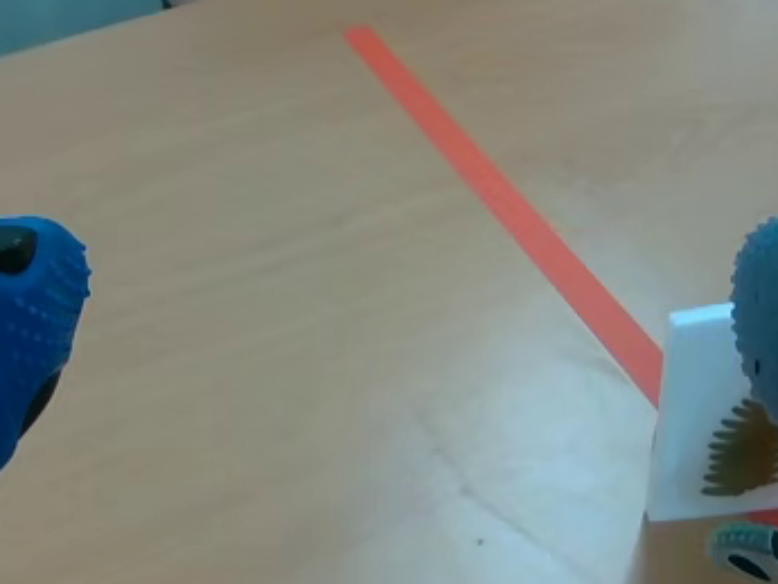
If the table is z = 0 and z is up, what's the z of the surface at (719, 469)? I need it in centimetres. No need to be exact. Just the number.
3

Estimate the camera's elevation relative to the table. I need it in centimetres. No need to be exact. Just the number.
30

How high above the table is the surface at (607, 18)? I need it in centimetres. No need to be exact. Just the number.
0

